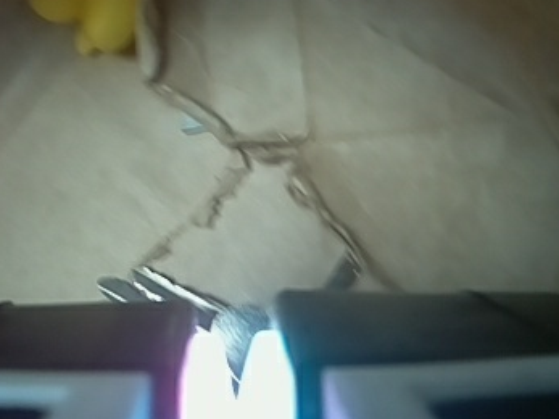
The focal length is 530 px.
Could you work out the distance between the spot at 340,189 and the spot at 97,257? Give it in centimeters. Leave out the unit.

7.3

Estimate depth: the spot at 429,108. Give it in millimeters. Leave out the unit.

151

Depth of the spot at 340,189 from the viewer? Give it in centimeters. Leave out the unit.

15.2

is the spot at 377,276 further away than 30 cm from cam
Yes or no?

No.

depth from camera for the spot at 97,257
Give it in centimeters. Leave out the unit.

15.4

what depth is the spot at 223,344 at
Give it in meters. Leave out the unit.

0.147

